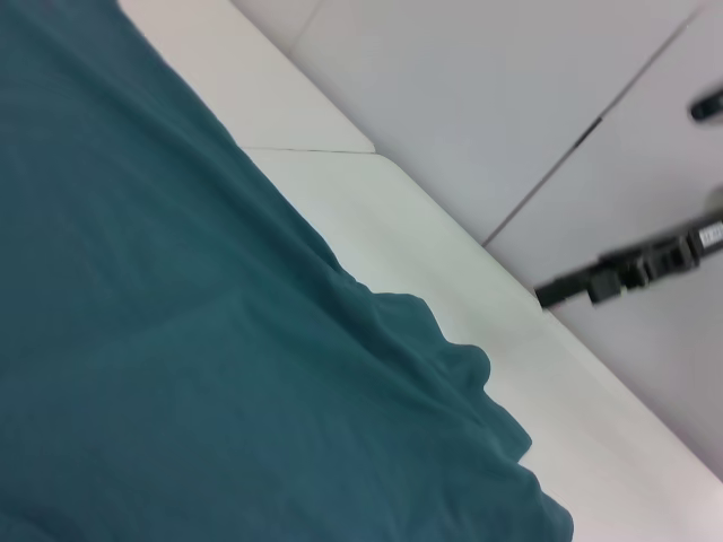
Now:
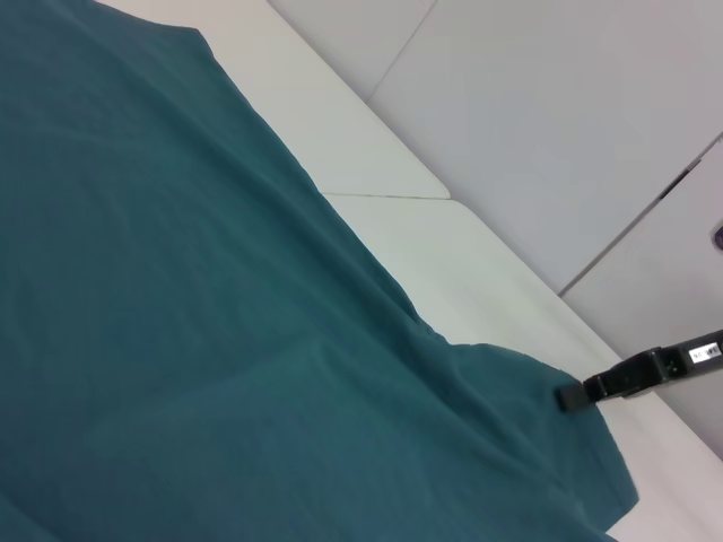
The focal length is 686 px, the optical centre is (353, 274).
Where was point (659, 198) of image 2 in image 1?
[574, 145]
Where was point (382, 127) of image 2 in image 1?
[305, 81]
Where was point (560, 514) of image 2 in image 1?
[477, 448]
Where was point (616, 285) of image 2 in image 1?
[535, 232]
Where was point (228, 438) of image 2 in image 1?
[142, 390]
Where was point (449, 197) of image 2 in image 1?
[373, 151]
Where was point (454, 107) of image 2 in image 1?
[376, 60]
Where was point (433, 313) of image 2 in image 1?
[356, 264]
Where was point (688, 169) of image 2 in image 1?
[601, 117]
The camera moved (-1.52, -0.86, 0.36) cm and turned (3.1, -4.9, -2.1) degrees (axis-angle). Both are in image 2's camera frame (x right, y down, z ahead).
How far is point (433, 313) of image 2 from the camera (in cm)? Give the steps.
Same point in image 1: (356, 264)
Lens distortion: small
Corrected for the turn = (356, 264) rotated by (-3.1, 4.9, 2.1) degrees = (415, 302)
Parallax in x = 415 - 433 = -18 px
Pixels from centre = 415 - 353 = 62 px
Depth = (focal length * move right - pixels from centre * move ahead) / parallax = (686 * (-1.52) - 62 * 0.36) / (-18) = (-1042.72 - 22.32) / (-18) = -1065.04 / (-18) = 59.2 cm
